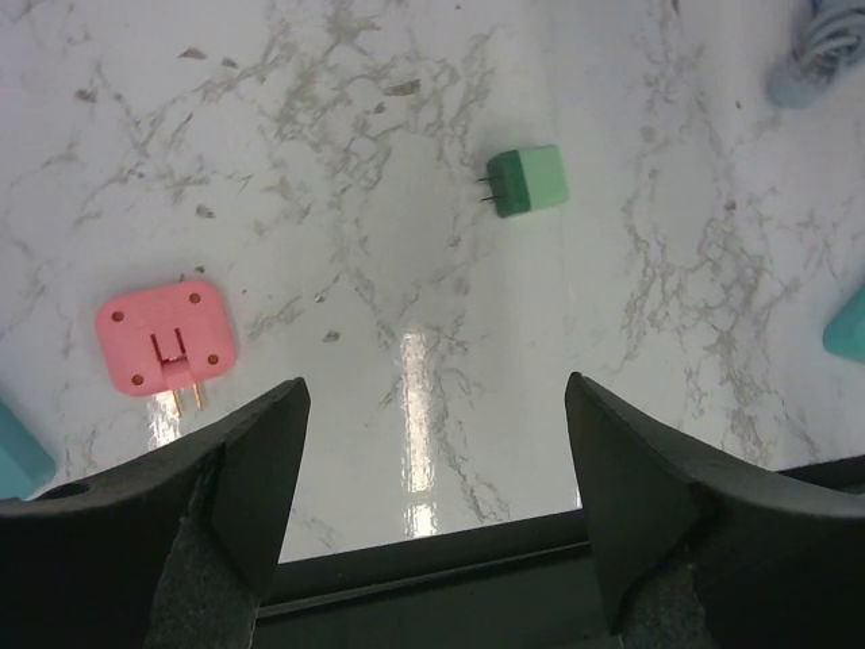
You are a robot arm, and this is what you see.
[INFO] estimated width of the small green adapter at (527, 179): 4.9 cm
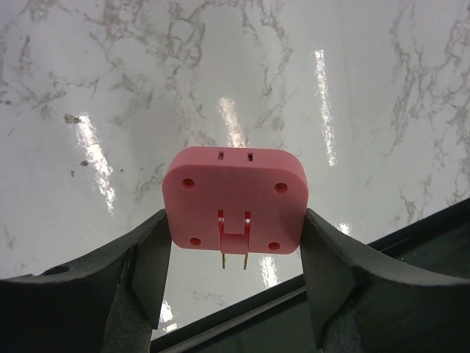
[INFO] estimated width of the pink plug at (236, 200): 6.2 cm
